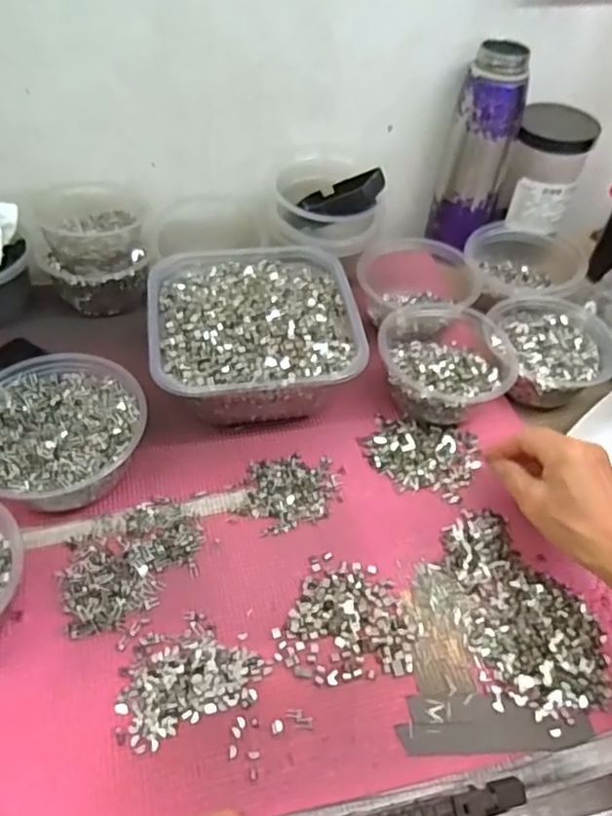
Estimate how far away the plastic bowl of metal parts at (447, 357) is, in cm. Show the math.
Opposite edges: (383, 364), (518, 365)
Physical span: about 12.0 cm
Apparent span = sqrt((518 - 383)^2 + (365 - 364)^2) = 135 px
Focal length: about 630 px
Distance from the camera = focal length * physical span / apparent span = 630 * 12.0 / 135 = 56.0 cm
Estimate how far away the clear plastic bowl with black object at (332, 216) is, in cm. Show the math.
Opposite edges: (273, 205), (382, 204)
Physical span: about 10.5 cm
Apparent span = sqrt((382 - 273)^2 + (205 - 204)^2) = 109 px
Distance from the camera = focal length * physical span / apparent span = 630 * 10.5 / 109 = 60.7 cm
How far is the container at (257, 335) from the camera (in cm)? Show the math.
Opposite edges: (147, 338), (367, 339)
Physical span: about 19.5 cm
Apparent span = sqrt((367 - 147)^2 + (339 - 338)^2) = 220 px
Distance from the camera = focal length * physical span / apparent span = 630 * 19.5 / 220 = 55.8 cm
